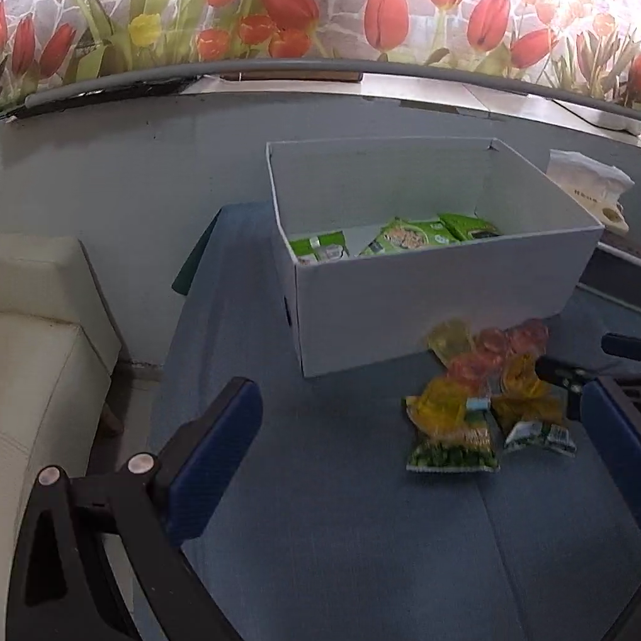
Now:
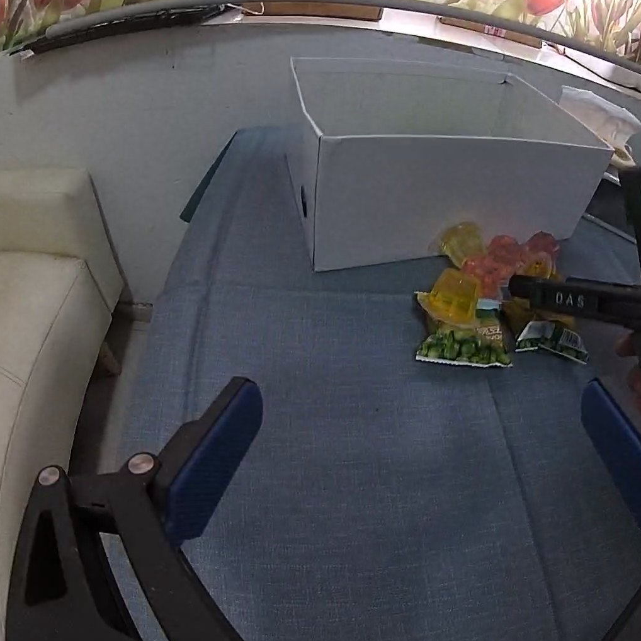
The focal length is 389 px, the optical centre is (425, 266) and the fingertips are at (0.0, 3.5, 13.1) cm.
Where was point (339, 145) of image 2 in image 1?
[316, 271]
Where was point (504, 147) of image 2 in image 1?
[491, 245]
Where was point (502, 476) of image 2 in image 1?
[492, 570]
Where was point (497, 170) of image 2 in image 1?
[482, 271]
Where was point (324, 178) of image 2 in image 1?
[304, 299]
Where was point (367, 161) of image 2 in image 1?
[346, 282]
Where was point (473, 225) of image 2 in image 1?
[460, 322]
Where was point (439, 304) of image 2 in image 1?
[427, 411]
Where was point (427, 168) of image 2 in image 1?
[409, 280]
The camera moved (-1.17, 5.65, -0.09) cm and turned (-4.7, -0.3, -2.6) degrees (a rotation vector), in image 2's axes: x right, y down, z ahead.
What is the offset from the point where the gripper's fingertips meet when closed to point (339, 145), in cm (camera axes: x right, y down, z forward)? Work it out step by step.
Match in image 1: (316, 271)
Lens distortion: too large to triangulate
Depth by eye ≈ 23.3 cm
Right of the camera ≈ -5.4 cm
Down from the camera ≈ -7.7 cm
Offset = (right, down, depth) - fingertips = (-5.4, -7.7, 23.3) - (0.0, 3.5, 13.1) = (-5.4, -11.2, 10.2) cm
Between the fingers? no
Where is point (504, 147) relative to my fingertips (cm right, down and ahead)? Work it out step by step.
Match in image 1: (491, 245)
Lens distortion: too large to triangulate
Depth by eye ≈ 28.6 cm
Right of the camera ≈ 6.2 cm
Down from the camera ≈ -9.3 cm
Offset = (right, down, depth) - fingertips = (6.2, -9.3, 28.6) - (0.0, 3.5, 13.1) = (6.2, -12.8, 15.5) cm
Between the fingers? no
